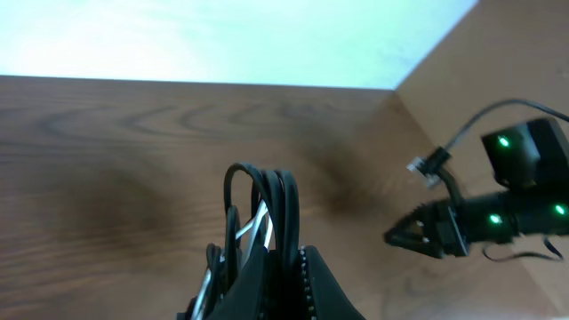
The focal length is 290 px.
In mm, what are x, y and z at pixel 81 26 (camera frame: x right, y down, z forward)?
(-304, -199, 424)

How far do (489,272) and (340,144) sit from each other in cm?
49.5

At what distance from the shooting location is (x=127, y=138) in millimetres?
469

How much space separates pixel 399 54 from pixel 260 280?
0.938 m

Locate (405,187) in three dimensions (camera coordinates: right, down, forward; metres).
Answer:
(0.313, 0.070, 0.757)

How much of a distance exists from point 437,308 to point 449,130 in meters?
0.564

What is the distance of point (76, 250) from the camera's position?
35.6 cm

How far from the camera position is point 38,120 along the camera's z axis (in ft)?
1.378

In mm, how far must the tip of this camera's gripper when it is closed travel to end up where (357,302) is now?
474

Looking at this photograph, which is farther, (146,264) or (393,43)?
(393,43)

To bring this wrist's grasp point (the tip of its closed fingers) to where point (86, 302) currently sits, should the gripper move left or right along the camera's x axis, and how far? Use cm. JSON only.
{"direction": "left", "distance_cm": 23.2}

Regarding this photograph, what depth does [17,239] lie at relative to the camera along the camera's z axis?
0.335 meters

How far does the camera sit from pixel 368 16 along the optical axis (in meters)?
0.672

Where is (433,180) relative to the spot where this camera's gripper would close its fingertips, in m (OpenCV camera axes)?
(0.193, -0.008, 0.281)

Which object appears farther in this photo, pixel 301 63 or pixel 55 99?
pixel 301 63

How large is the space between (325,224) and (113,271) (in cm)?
35.8

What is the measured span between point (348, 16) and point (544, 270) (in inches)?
33.43

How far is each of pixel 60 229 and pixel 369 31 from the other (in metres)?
0.735

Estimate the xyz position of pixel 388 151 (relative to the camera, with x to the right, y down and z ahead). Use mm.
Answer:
(285, -25, 811)

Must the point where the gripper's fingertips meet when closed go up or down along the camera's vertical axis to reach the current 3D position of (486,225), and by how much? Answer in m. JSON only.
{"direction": "down", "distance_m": 0.042}

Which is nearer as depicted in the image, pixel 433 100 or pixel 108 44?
pixel 108 44

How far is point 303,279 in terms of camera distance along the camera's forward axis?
7.7 cm

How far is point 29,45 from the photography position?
416 mm

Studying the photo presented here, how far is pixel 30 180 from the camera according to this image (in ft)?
1.226

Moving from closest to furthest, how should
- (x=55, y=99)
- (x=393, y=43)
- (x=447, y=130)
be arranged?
(x=55, y=99) → (x=393, y=43) → (x=447, y=130)

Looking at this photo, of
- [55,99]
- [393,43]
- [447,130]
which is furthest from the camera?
[447,130]

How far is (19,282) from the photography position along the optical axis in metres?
0.316
